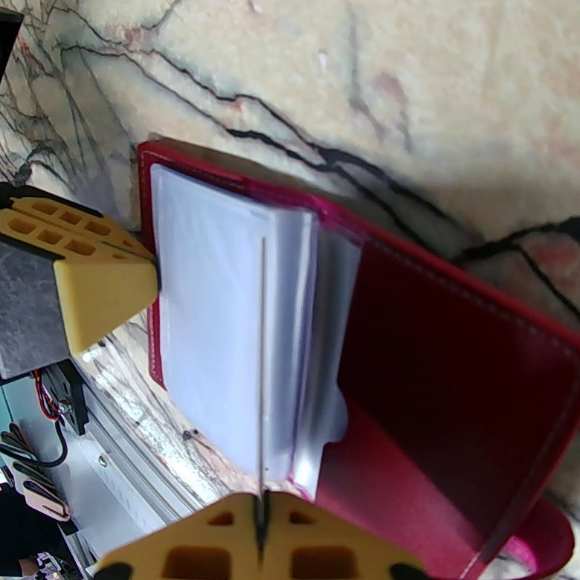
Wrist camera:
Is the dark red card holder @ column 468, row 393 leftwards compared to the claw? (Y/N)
N
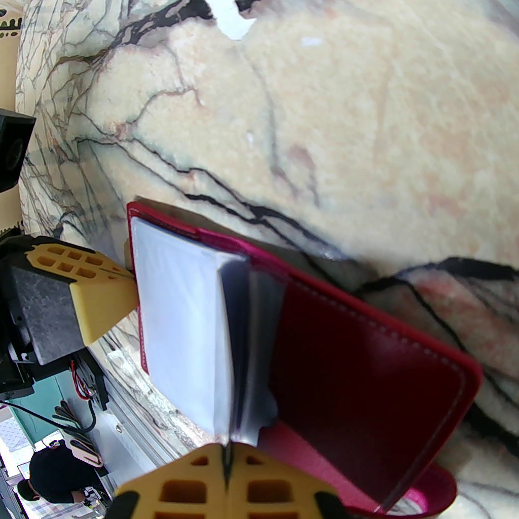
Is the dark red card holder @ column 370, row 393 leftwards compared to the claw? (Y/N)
N
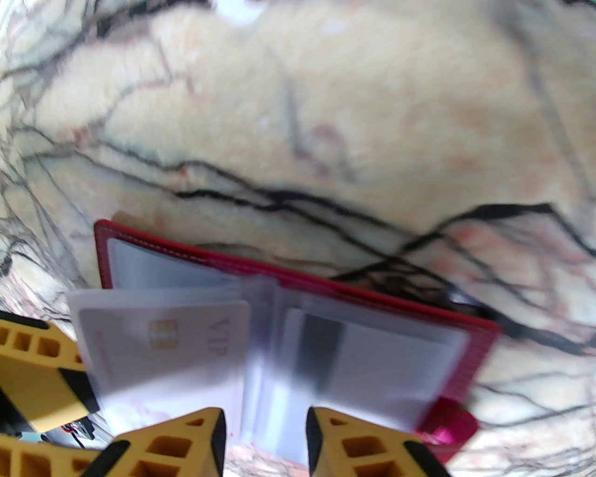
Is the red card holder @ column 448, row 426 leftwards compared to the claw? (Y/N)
N
